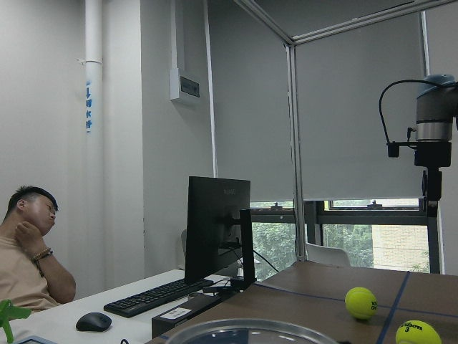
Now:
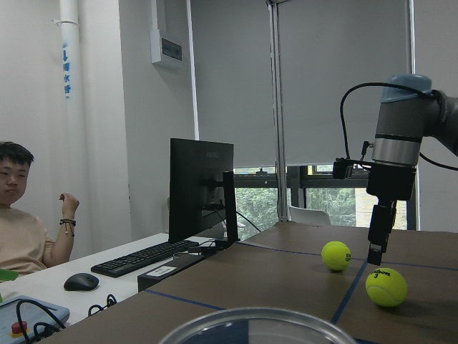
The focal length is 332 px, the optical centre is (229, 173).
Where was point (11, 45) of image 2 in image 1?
[37, 83]
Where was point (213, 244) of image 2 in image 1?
[229, 284]
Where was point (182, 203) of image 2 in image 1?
[199, 242]
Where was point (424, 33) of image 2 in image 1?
[440, 71]
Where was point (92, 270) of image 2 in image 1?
[105, 309]
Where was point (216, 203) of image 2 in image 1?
[233, 241]
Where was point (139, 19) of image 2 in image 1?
[160, 59]
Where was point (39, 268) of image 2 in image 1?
[51, 304]
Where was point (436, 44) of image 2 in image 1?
hidden
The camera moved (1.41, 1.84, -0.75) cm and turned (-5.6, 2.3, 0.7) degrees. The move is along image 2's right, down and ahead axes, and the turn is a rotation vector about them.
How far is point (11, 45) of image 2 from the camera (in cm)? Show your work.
Same point in image 1: (37, 83)
Lens distortion: small
With the camera's turn undone = (37, 83) rotated by (5.6, -2.3, -0.7) degrees = (11, 47)
Shift in y = 47 − 45 = 2 px, too small to triangulate
Depth ≈ 217.0 cm
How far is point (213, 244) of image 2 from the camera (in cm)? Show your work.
Same point in image 1: (229, 284)
Lens distortion: small
With the camera's turn undone = (229, 284) rotated by (5.6, -2.3, -0.7) degrees = (217, 249)
Shift in y = 249 − 244 = 5 px, too small to triangulate
Depth ≈ 138.9 cm
